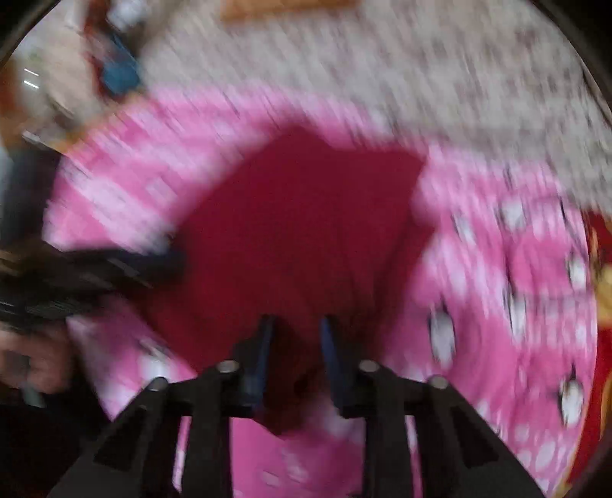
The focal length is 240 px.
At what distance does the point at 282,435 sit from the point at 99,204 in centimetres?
46.2

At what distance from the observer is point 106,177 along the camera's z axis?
402 mm

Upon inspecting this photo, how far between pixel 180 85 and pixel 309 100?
53.8 centimetres

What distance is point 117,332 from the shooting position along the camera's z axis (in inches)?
6.61

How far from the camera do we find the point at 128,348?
159mm

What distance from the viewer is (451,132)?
278 mm

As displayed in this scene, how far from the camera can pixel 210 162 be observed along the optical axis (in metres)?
0.348

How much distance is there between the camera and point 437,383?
6.2cm

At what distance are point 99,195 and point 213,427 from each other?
515 millimetres

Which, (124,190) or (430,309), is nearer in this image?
(430,309)

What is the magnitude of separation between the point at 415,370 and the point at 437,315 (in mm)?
49

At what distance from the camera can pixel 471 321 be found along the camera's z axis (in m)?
0.142

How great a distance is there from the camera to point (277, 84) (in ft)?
1.337

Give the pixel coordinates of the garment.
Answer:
[298,238]

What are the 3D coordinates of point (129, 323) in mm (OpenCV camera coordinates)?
(-153, 57, 172)

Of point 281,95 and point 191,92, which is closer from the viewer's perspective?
point 281,95

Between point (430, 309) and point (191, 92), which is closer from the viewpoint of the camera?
point (430, 309)

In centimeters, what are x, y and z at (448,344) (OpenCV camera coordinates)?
(10.9, 5.9, 13.4)
